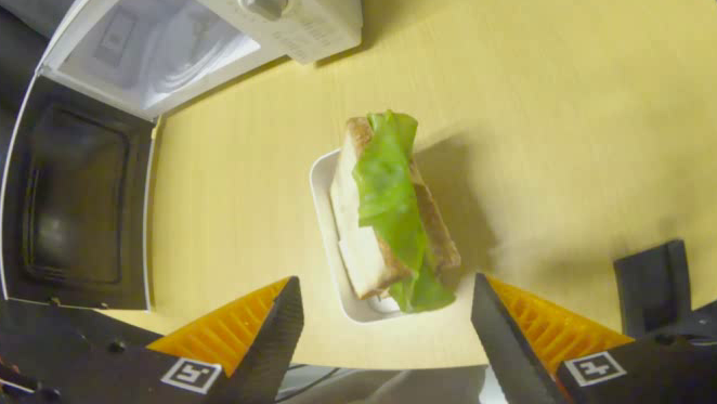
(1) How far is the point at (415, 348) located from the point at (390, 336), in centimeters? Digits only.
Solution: 2.6
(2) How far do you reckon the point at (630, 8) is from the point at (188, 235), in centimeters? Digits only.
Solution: 62.5
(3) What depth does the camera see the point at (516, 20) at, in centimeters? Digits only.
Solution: 27.2
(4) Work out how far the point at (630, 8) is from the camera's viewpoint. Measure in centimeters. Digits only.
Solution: 21.0
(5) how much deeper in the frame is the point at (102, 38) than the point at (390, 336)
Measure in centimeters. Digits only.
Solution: 11.1
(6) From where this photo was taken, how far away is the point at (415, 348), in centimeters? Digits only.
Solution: 28.8
